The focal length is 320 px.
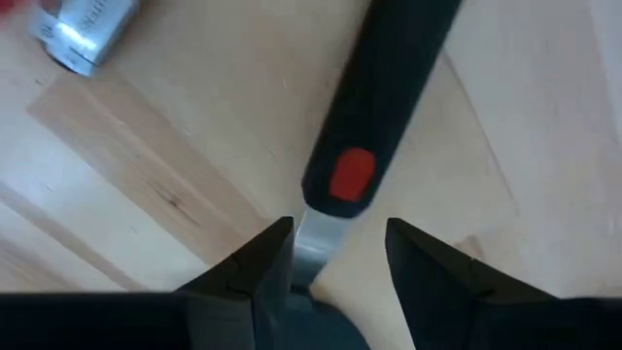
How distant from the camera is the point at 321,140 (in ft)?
0.341

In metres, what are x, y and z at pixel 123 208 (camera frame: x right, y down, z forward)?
(-0.080, 0.014, 0.134)

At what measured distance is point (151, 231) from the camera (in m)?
0.141

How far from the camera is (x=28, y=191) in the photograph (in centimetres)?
12.9

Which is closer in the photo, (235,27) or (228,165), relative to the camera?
(235,27)

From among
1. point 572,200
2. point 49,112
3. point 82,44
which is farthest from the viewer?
point 572,200

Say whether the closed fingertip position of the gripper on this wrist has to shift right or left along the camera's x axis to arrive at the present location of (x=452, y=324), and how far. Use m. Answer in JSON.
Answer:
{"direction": "right", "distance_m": 0.018}

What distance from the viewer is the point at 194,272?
0.153 metres

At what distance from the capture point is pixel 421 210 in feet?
0.452

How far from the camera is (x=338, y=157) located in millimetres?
101

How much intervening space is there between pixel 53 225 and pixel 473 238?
0.619 feet

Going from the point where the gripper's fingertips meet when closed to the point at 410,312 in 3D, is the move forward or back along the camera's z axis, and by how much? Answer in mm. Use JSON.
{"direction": "back", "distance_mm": 24}

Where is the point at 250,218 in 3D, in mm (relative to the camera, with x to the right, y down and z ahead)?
(-27, 18, 138)

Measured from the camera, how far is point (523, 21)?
0.335ft

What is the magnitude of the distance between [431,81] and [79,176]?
0.462 feet

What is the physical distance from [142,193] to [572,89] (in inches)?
6.70

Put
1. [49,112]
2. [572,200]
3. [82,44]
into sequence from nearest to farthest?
1. [82,44]
2. [49,112]
3. [572,200]

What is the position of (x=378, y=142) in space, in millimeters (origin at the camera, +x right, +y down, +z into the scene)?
(21, -11, 99)

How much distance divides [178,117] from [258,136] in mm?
30

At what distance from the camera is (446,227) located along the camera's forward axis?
14.3cm

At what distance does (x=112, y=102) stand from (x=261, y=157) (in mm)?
57

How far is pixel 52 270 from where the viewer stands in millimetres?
151

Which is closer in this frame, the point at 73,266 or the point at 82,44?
the point at 82,44

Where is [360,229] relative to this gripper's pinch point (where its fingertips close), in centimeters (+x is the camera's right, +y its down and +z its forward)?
(1.1, 0.6, 3.3)

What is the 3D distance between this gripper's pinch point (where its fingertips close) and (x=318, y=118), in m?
0.041

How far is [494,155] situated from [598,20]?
5.2cm

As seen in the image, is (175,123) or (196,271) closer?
(175,123)
